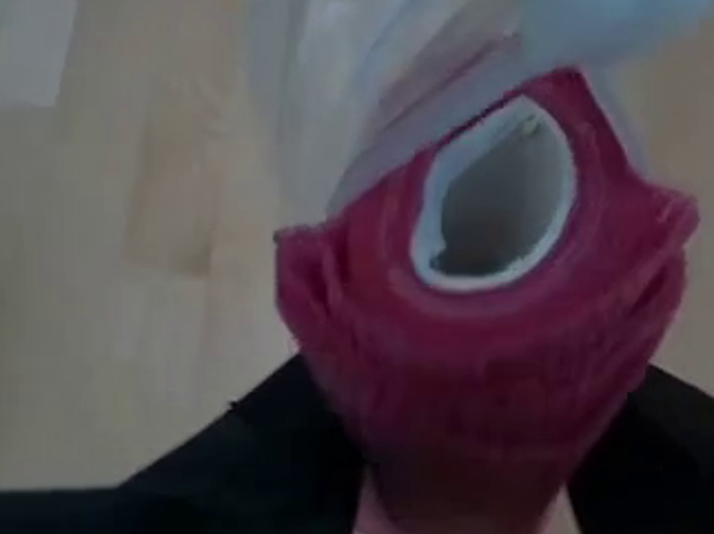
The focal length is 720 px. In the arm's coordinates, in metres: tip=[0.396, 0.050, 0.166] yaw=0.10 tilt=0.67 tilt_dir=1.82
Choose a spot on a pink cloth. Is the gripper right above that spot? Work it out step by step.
Pink cloth: at (480, 380)
Where the gripper would land: (455, 349)
Error right in the picture: about 0.003 m
Error up in the picture: about -0.008 m
Picture right, in the arm's axes = (cos(yaw), sin(yaw)) = (cos(0.10), sin(0.10)) = (0.995, 0.100)
Picture up, in the arm's axes = (-sin(yaw), cos(yaw)) = (-0.100, 0.995)
Move = error right * picture right + error up * picture up = 0.003 * (0.995, 0.100) + (-0.008) * (-0.100, 0.995) = (0.004, -0.008) m
Target = tip + move = (0.396, 0.050) + (0.004, -0.008) = (0.400, 0.042) m
Distance to move = sqrt(0.004^2 + (-0.008)^2) = 0.009 m
Lined up (within 0.02 m)? 0.009 < 0.02, so yes
